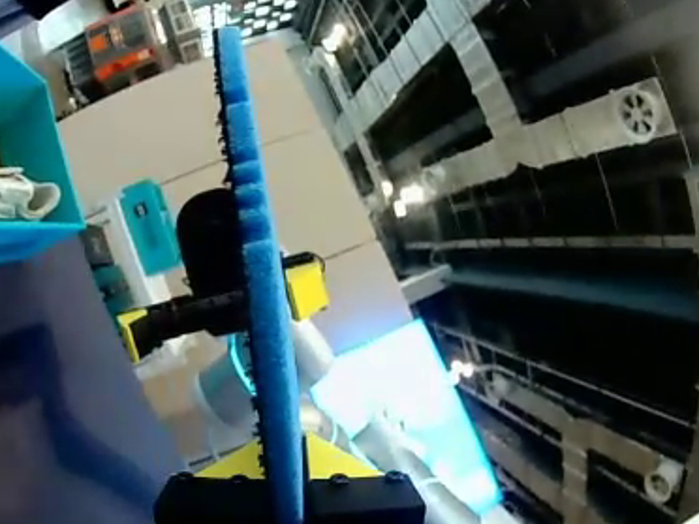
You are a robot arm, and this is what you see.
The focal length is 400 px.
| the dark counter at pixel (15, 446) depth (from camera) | 1.1 ft. |
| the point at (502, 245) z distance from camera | 19.3 ft. |
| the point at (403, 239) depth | 24.7 ft. |
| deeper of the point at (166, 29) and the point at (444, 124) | The point at (444, 124). |
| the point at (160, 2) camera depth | 11.1 ft. |
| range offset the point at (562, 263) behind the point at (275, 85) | 8.5 ft. |
